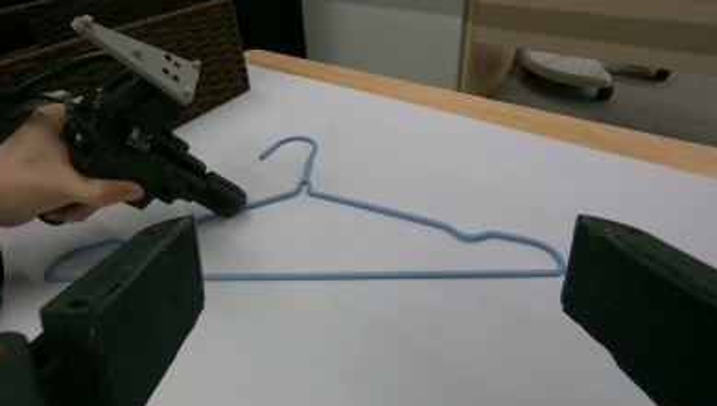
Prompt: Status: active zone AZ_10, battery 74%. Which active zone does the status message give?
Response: The active zone is AZ_10.

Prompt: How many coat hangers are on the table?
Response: One coat hanger

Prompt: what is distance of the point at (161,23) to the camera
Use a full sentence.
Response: The point at (161,23) has a depth from the camera of 42.5 cm.

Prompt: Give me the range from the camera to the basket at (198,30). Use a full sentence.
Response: The image puts the basket at (198,30) at a depth of 46.4 cm.

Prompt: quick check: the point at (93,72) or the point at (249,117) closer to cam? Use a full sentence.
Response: The point at (93,72) and the point at (249,117) differ in depth, and the closer of them is the point at (93,72).

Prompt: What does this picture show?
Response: A hand holds a black gripper device near a light blue wire coat hanger lying on a white table, with dark gripper jaws in the foreground.

